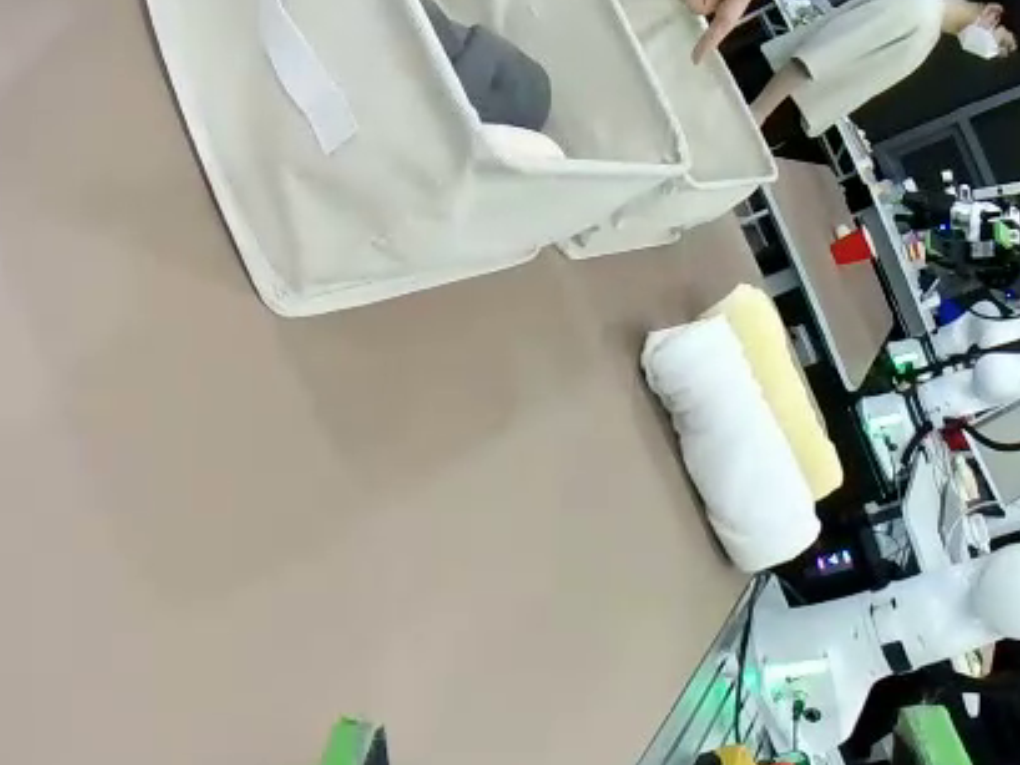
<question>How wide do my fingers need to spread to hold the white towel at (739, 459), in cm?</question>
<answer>Roughly 8.1 centimeters.</answer>
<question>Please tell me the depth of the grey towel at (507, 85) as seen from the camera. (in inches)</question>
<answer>Roughly 20.6 inches.</answer>
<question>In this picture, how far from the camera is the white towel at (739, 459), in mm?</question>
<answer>Roughly 714 millimeters.</answer>
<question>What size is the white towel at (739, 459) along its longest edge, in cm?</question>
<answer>Roughly 20.5 centimeters.</answer>
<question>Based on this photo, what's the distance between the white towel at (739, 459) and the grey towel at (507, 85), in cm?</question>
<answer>Roughly 33.9 centimeters.</answer>
